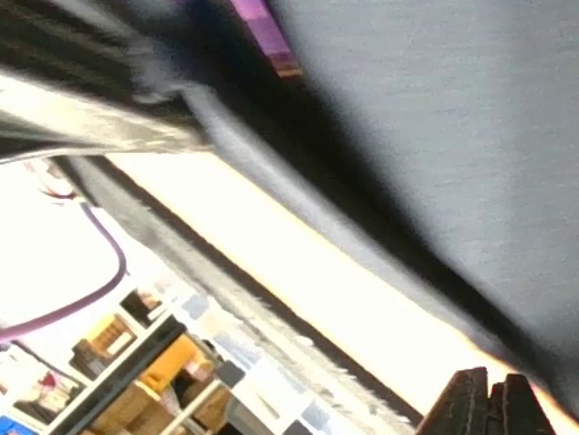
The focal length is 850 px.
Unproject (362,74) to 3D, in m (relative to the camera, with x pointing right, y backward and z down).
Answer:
(0.010, -0.113, -0.018)

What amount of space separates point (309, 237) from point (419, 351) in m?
0.045

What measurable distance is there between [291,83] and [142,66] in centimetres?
4.2

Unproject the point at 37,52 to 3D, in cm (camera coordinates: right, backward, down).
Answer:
(-4.1, -16.0, -2.7)

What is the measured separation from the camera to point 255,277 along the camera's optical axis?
36.1 centimetres

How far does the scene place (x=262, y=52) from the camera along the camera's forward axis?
0.135 m

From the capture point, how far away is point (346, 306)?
0.859 feet

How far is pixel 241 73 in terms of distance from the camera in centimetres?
14.8

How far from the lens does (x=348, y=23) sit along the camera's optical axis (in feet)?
0.346

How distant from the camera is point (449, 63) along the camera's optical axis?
0.308ft

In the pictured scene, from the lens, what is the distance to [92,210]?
0.628 meters

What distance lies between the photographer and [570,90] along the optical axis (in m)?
0.078

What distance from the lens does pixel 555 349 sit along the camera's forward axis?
135 millimetres

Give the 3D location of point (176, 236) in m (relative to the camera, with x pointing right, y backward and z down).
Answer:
(-0.051, -0.434, 0.010)

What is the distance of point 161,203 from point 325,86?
28.9 centimetres
